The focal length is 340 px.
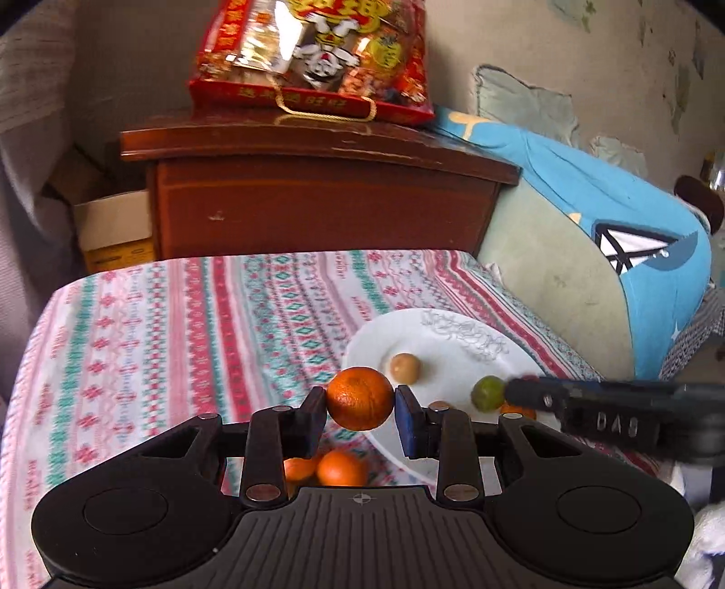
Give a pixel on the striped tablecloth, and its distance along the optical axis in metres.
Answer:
[159, 340], 0.261 metres

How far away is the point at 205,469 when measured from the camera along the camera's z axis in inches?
2.80

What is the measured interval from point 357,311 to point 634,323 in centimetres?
31.9

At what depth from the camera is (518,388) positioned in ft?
0.596

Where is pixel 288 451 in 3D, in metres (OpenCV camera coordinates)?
(-0.025, 0.045, 0.102)

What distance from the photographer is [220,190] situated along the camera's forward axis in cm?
30.4

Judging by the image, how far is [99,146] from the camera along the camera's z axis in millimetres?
481

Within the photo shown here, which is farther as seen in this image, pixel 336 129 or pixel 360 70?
pixel 360 70

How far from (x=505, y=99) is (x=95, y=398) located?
82.5cm

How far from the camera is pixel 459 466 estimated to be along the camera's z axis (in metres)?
0.071

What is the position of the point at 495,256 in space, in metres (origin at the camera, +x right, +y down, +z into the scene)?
(0.205, -0.089, 0.497)

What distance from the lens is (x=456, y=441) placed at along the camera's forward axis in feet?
0.275

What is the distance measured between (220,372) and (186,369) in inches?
1.19

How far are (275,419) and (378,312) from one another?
0.879 ft

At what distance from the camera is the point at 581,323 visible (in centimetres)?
37.0

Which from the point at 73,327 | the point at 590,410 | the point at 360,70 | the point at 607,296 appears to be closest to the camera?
the point at 590,410

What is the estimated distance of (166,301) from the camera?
296 millimetres

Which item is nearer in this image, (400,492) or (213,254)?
(400,492)
